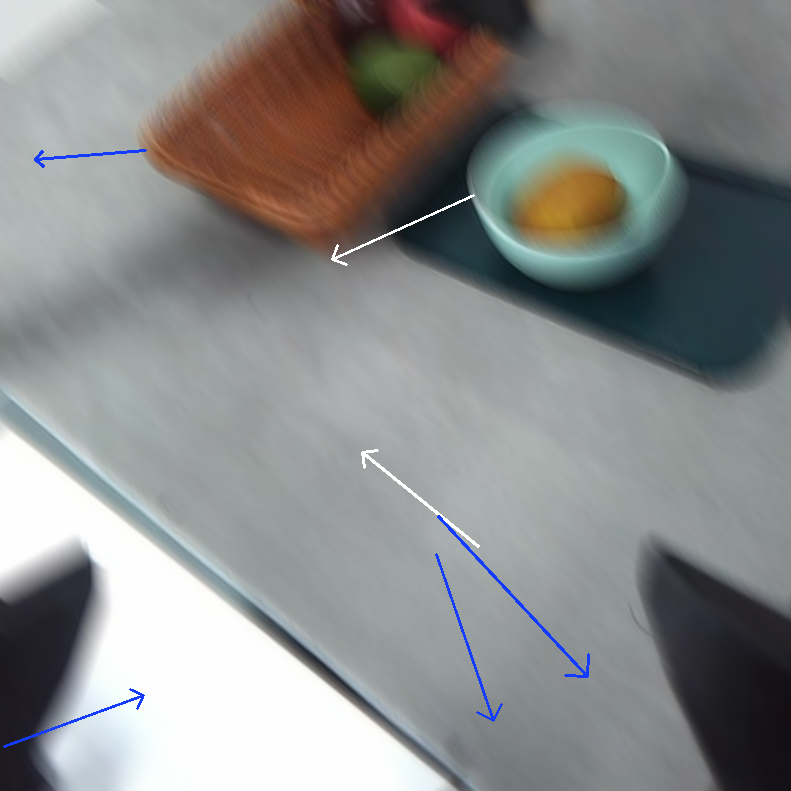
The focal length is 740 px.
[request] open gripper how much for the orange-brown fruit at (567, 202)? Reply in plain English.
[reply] Something like 2.6 inches.
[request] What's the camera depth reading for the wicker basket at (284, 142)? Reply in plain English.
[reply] Its depth is about 24.1 inches.
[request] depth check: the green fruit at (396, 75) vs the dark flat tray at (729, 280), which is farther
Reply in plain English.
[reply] The green fruit is deeper.
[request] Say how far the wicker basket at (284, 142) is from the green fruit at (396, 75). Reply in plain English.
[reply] Straight line: 4.4 inches.
